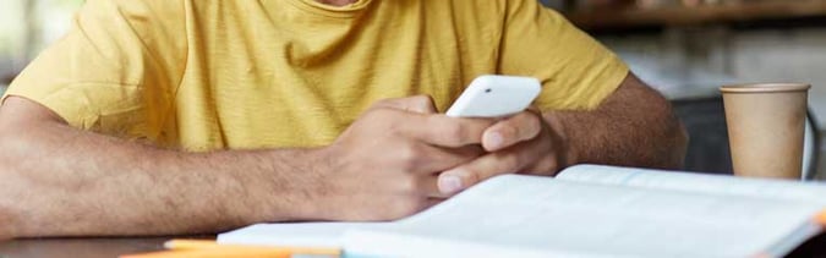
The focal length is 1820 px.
Operator: Need depth of the point at [607, 76] from the camera. Use feet. Leave out the unit.
Robot: 8.0
Operator: How far does the camera sit from the white smartphone in feet? Leave out the unit.
Robot: 5.9
Operator: Tell me the distance from the camera to the brown paper coffee cup. Use feet. Leave out the unit.
Robot: 6.3
